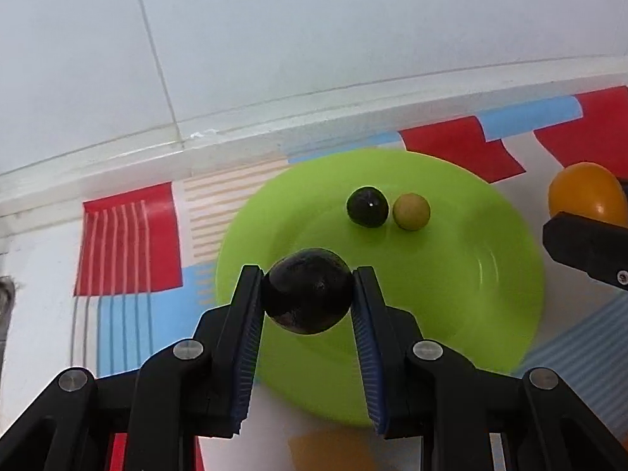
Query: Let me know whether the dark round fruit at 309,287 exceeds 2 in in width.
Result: no
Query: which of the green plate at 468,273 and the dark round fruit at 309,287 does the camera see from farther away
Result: the green plate
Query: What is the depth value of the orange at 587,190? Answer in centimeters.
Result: 10.9 cm
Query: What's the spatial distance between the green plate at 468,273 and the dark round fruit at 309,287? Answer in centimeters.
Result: 17.9 cm
